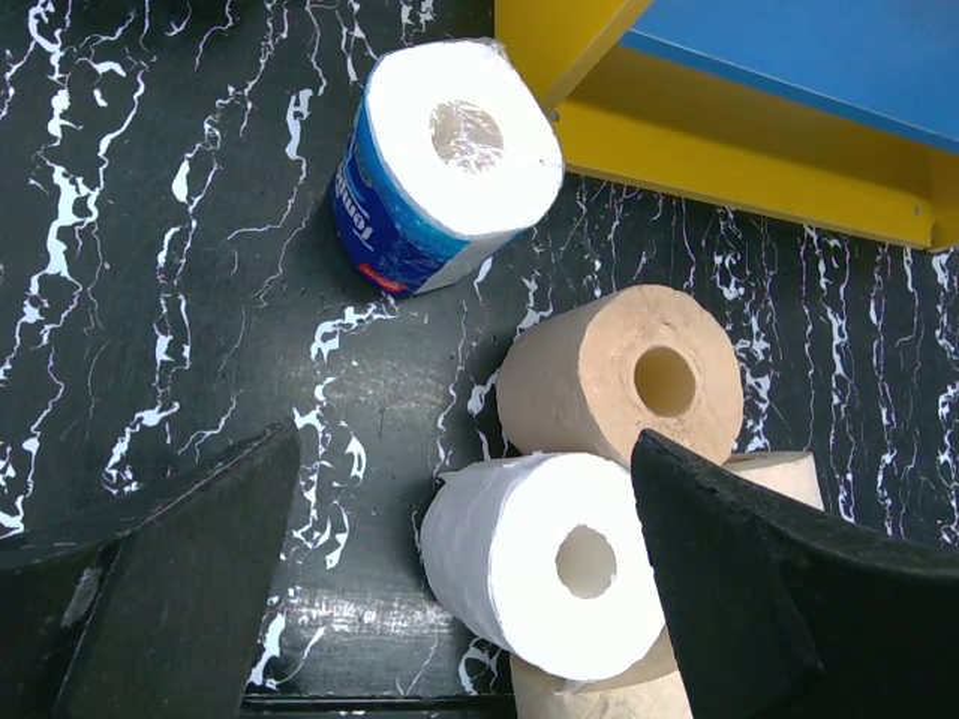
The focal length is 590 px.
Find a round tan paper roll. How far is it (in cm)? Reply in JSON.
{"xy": [637, 360], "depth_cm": 33.2}
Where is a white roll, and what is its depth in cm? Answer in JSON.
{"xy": [531, 539], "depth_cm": 28.2}
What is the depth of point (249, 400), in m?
0.34
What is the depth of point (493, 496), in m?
0.29
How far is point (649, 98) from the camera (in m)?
0.48
